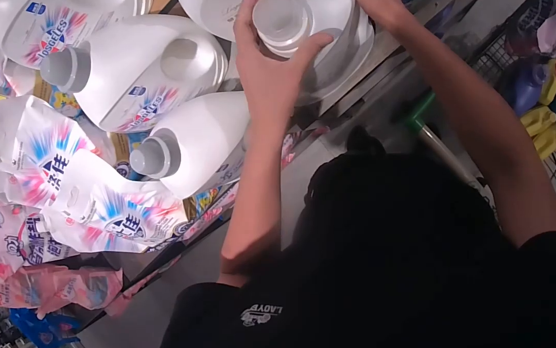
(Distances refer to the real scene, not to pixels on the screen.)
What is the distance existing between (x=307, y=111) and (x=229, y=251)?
1.141 feet

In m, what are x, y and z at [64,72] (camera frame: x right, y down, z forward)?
(-0.285, -0.126, 0.333)

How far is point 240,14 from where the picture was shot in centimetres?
33.2

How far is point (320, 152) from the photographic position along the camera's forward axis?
1420 millimetres

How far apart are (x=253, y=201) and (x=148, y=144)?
162 mm

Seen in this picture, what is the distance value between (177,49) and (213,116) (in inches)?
5.86

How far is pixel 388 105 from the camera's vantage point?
1.389 m

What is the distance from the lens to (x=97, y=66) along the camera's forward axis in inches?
14.42

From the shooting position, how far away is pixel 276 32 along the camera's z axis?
1.039 ft

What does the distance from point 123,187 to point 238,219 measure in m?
0.241

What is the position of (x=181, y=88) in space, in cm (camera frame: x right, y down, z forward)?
(-16.3, -14.0, 50.0)

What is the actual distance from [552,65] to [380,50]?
57.7cm

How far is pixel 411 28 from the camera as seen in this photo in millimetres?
334

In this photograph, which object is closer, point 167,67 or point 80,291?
point 167,67

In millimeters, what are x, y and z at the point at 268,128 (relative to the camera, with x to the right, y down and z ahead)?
(-12, -53, 366)

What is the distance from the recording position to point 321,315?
164.5cm

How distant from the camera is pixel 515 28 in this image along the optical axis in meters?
0.678

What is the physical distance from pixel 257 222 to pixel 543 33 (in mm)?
771

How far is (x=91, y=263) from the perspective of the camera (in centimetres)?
87.3
